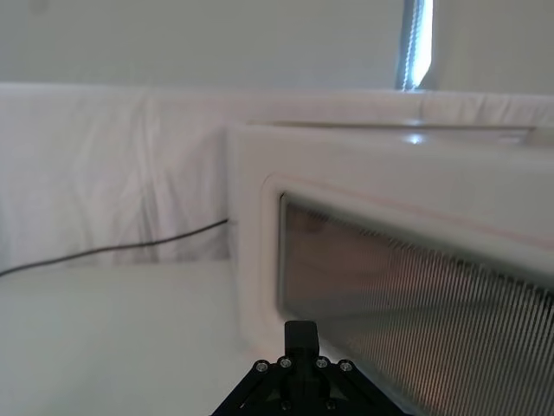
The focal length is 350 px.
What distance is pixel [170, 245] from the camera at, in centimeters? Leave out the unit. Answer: 66.8
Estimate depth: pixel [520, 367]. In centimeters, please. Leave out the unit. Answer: 17.8
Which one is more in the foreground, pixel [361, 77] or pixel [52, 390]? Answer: pixel [52, 390]
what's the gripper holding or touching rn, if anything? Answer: Nothing visible in its grip
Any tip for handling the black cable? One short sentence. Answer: Steer the gripper clear of the cable so it doesn't snag.
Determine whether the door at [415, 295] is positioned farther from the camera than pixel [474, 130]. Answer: No.
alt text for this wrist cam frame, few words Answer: White microwave-like appliance on a white surface
